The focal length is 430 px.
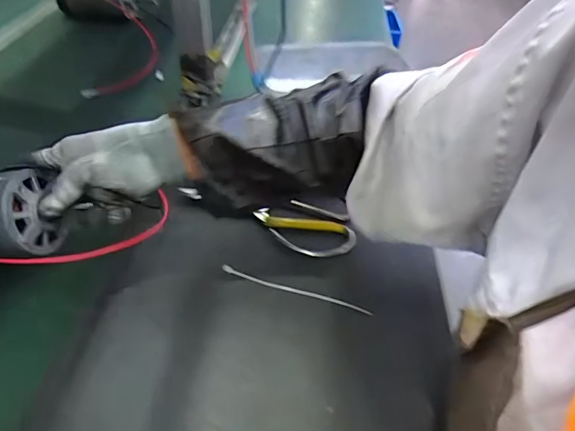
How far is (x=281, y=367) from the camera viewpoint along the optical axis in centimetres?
37.9

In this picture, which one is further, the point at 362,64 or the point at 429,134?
the point at 362,64

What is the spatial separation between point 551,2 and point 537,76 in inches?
1.78

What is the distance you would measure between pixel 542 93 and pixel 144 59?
86.4cm

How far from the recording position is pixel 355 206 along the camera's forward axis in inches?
13.91

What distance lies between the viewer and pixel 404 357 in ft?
1.237

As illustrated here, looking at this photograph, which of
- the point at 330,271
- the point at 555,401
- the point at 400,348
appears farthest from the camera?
the point at 330,271

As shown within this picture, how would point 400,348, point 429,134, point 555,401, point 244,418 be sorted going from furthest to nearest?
1. point 400,348
2. point 244,418
3. point 429,134
4. point 555,401

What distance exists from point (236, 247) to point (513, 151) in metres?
0.293

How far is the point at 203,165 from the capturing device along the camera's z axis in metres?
0.368

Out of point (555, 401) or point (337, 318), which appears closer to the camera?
point (555, 401)

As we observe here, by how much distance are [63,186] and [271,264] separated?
209mm

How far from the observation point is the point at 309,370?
0.380m

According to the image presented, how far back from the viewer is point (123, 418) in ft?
1.070

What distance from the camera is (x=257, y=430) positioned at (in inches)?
13.33

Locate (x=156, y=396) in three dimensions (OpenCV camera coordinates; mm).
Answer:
(-105, 146, 345)

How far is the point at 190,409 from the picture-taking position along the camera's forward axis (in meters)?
0.343

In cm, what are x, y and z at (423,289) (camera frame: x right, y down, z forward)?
(12.9, 7.1, 42.3)

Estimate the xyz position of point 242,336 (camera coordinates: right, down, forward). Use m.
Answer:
(-0.042, 0.111, 0.397)

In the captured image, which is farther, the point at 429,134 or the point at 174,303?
the point at 174,303

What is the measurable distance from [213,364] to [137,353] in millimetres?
67

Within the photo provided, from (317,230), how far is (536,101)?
29.6cm

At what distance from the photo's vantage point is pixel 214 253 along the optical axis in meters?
0.452
